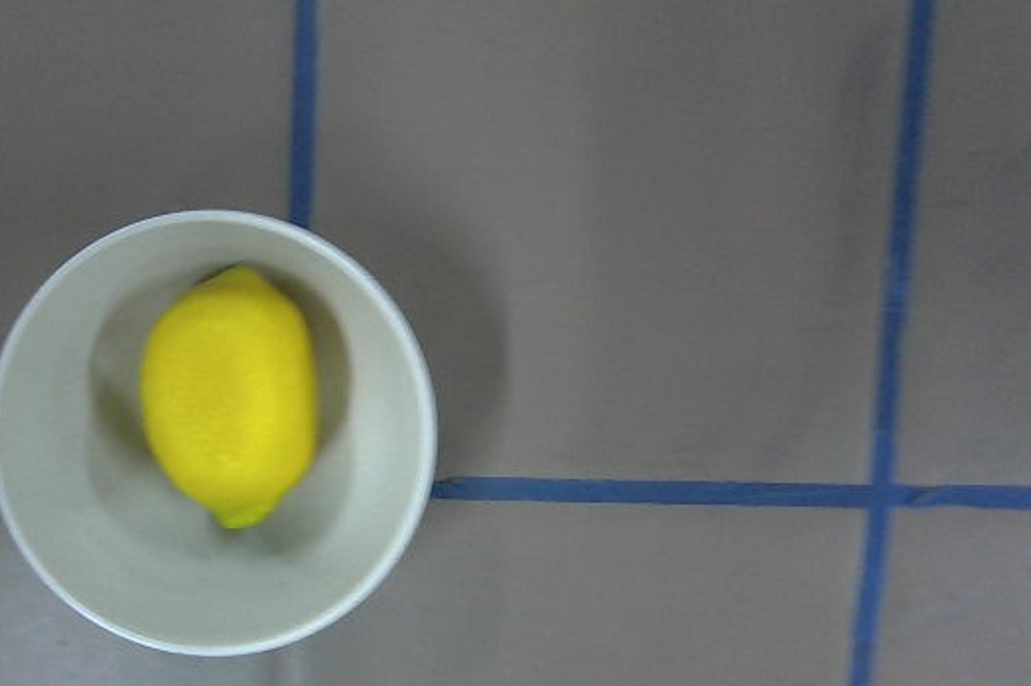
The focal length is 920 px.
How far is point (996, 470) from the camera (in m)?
0.381
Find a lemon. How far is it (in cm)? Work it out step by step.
Location: (229, 397)
Endpoints: (159, 319), (308, 468)
Size in pixels = sqrt((308 - 159)^2 + (468 - 319)^2) = 211 px
Physical size: about 7.6 cm
Depth = focal length * physical size / size in pixels = 920 * 7.6 / 211 = 33.1 cm
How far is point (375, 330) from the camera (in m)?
0.321
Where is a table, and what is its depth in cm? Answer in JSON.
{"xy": [657, 233], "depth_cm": 37.0}
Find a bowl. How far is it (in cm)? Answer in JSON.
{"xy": [87, 548], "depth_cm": 34.2}
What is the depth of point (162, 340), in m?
0.325
